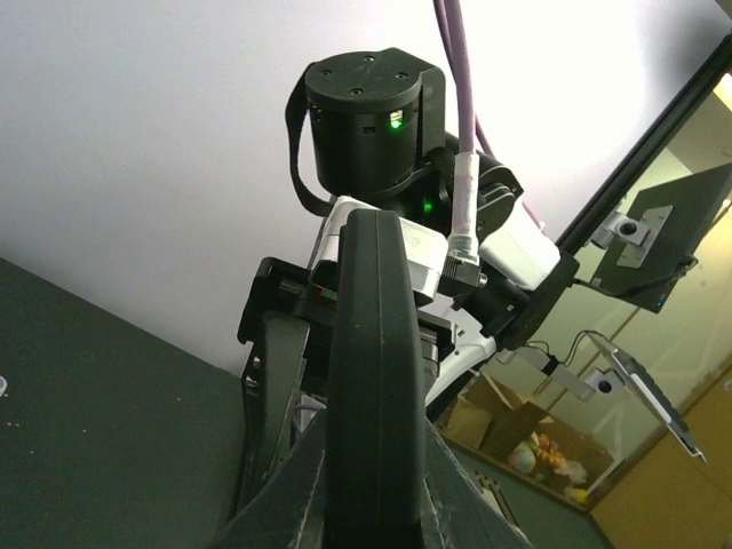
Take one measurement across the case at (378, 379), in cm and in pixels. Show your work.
Actual size ≈ 1.4 cm
Endpoints: (329, 379), (422, 380)
Size in the image = √((422 - 329)² + (380 - 379)²) = 93 px
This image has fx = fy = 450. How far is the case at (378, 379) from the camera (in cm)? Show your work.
Depth = focal length × actual size / size in the image = 450 × 1.4 / 93 = 6.8 cm
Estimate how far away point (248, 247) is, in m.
0.72
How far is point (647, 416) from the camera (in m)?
3.31
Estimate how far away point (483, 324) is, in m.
0.49
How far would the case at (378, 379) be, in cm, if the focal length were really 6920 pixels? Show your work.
Depth = focal length × actual size / size in the image = 6920 × 1.4 / 93 = 104.2 cm
